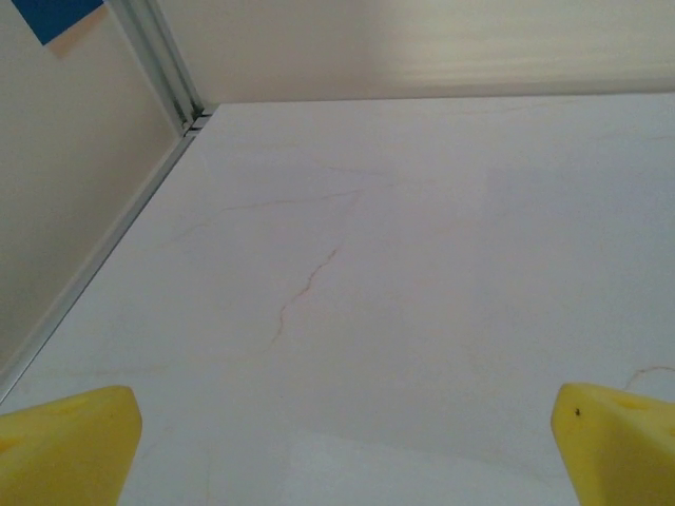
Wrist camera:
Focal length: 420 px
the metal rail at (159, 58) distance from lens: 49.4 centimeters
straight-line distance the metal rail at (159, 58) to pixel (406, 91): 29.8 centimeters
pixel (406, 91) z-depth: 47.7 centimeters
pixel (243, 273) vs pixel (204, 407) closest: pixel (204, 407)
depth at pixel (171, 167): 46.2 centimeters
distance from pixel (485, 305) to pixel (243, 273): 18.6 centimeters
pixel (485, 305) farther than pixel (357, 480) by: 5.6 centimeters
